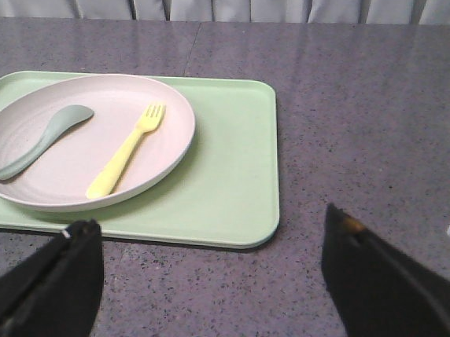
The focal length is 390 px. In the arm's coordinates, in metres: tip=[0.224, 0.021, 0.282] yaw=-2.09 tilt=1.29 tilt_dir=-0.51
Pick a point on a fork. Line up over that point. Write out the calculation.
Fork: pixel (102, 185)
Where the gripper would land: below the image
Error right in the image ≈ -0.107 m
Error up in the image ≈ 0.195 m
Image right, in the arm's axes = (cos(yaw), sin(yaw)) = (cos(-2.09), sin(-2.09)) = (-0.496, -0.868)
Image up, in the arm's axes = (-sin(yaw), cos(yaw)) = (0.868, -0.496)
Move = error right × image right + error up × image up = -0.107 × (-0.496, -0.868) + 0.195 × (0.868, -0.496) = (0.222, -0.004) m
Goal = tip + move = (0.224, 0.021) + (0.222, -0.004) = (0.446, 0.017) m
Length of the move = √(0.222² + (-0.004)²) = 0.222 m
Lined up before the move (within 0.02 m)? 0.222 ≥ 0.02, so no
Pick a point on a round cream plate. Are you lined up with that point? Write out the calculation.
Round cream plate: pixel (55, 183)
Where the gripper would land: below the image
Error right in the image ≈ -0.159 m
Error up in the image ≈ 0.209 m
Image right, in the arm's axes = (cos(yaw), sin(yaw)) = (cos(-2.09), sin(-2.09)) = (-0.496, -0.868)
Image up, in the arm's axes = (-sin(yaw), cos(yaw)) = (0.868, -0.496)
Move = error right × image right + error up × image up = -0.159 × (-0.496, -0.868) + 0.209 × (0.868, -0.496) = (0.260, 0.034) m
Goal = tip + move = (0.224, 0.021) + (0.260, 0.034) = (0.484, 0.055) m
Length of the move = √(0.260² + 0.034²) = 0.262 m
Lined up (within 0.02 m)? 0.262 ≥ 0.02, so no
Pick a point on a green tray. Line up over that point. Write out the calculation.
Green tray: pixel (217, 199)
Where the gripper would land: below the image
Error right in the image ≈ 0.001 m
Error up in the image ≈ 0.182 m
Image right, in the arm's axes = (cos(yaw), sin(yaw)) = (cos(-2.09), sin(-2.09)) = (-0.496, -0.868)
Image up, in the arm's axes = (-sin(yaw), cos(yaw)) = (0.868, -0.496)
Move = error right × image right + error up × image up = 0.001 × (-0.496, -0.868) + 0.182 × (0.868, -0.496) = (0.157, -0.091) m
Goal = tip + move = (0.224, 0.021) + (0.157, -0.091) = (0.381, -0.070) m
Length of the move = √(0.157² + (-0.091)²) = 0.181 m
Lined up before the move (within 0.02 m)? 0.181 ≥ 0.02, so no
